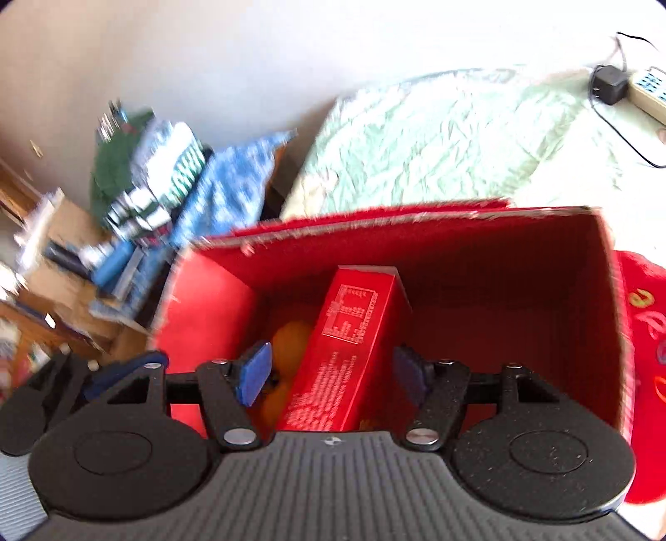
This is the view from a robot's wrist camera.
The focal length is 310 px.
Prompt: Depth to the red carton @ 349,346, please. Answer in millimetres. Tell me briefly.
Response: Estimated at 182 millimeters.

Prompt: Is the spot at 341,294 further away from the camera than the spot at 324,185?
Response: no

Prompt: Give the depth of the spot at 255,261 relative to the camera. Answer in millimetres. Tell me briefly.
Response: Around 236 millimeters.

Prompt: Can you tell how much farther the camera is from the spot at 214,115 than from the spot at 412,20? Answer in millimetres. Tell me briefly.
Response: Something like 273 millimeters.

